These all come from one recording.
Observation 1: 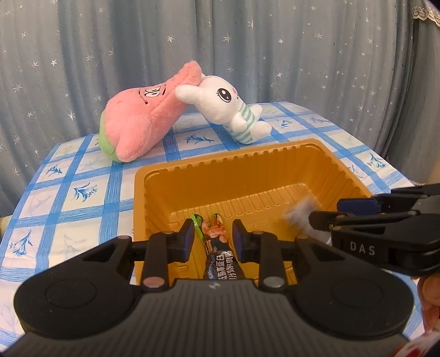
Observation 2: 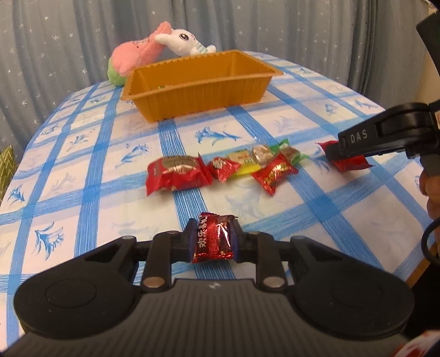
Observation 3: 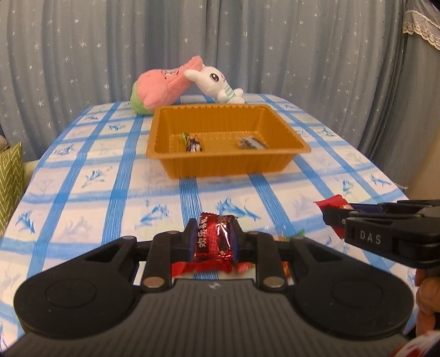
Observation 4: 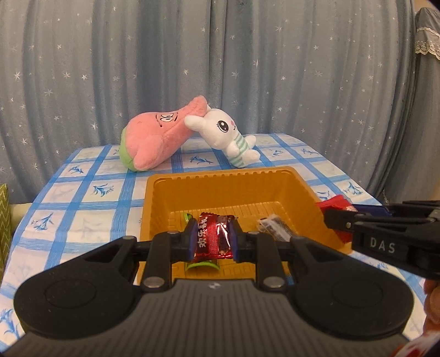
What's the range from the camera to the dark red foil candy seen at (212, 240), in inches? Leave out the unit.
5.4
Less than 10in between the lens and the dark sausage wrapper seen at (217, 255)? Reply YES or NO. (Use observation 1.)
YES
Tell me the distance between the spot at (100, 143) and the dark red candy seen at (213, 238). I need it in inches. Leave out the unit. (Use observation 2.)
10.7
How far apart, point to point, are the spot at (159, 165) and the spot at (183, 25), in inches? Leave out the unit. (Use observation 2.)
29.5
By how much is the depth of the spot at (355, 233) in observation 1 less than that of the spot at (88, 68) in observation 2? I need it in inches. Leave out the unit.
21.3
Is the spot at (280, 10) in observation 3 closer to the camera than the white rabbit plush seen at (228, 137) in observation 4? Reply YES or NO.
NO
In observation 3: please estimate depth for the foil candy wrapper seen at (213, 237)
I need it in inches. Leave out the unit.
5.4
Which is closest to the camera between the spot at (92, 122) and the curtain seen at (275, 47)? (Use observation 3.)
spot at (92, 122)
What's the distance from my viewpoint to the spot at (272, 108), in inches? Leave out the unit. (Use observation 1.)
23.0
